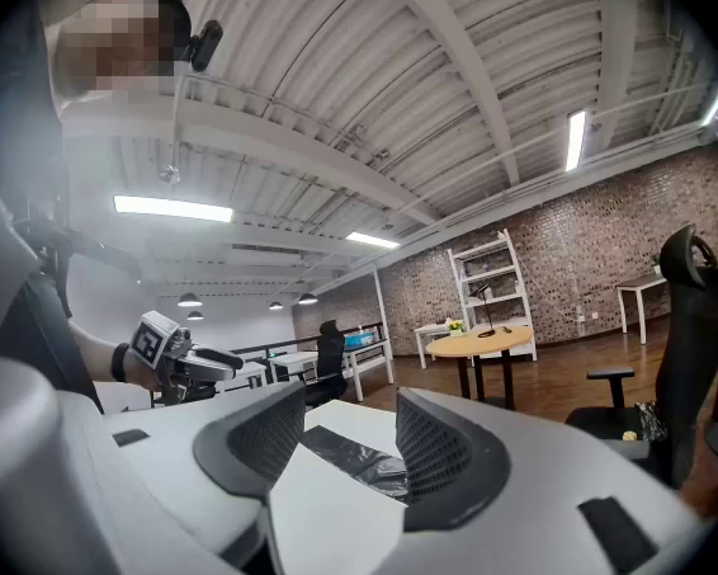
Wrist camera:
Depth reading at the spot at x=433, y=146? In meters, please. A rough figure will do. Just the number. 2.1
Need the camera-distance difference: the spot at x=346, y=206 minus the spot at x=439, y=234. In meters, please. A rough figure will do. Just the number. -0.8
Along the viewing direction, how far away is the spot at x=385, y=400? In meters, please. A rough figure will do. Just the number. 2.4
